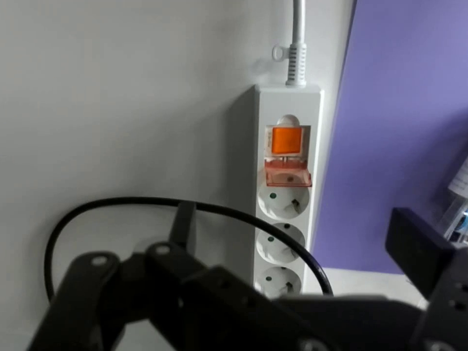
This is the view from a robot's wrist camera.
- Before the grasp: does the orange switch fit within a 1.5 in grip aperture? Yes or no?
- Yes.
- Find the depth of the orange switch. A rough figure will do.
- 11 in.
